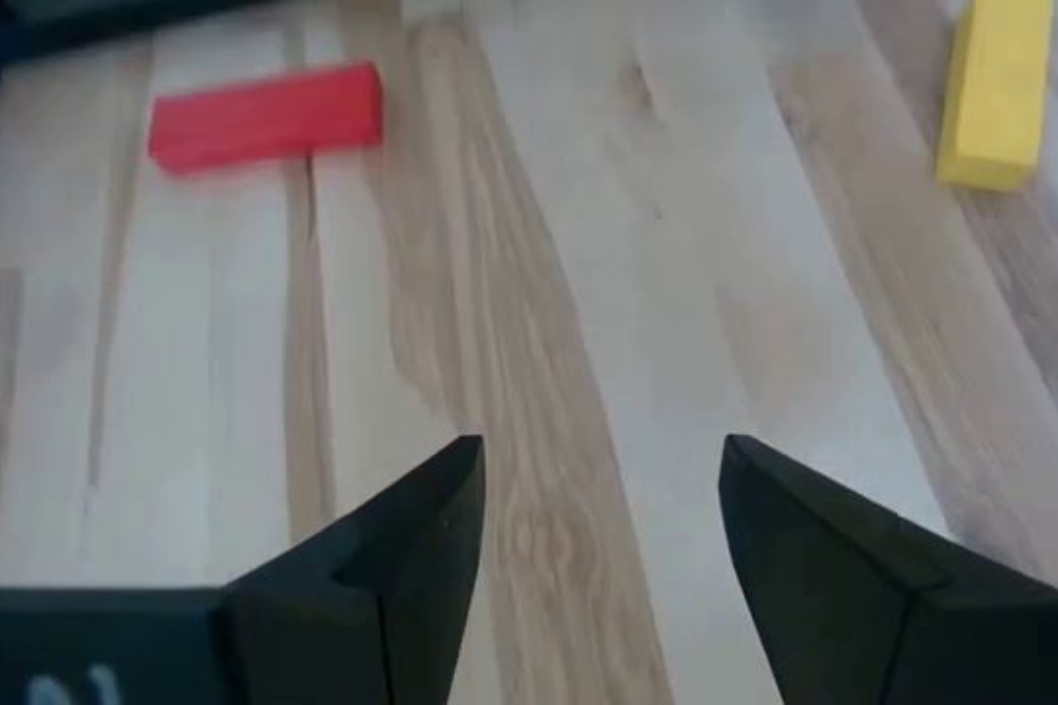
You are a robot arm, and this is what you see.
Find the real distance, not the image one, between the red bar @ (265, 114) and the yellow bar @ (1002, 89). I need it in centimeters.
26.3cm.
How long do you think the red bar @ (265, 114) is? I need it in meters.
0.095m.
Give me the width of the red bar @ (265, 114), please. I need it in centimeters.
3.3cm.
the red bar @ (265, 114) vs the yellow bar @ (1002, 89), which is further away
The red bar.
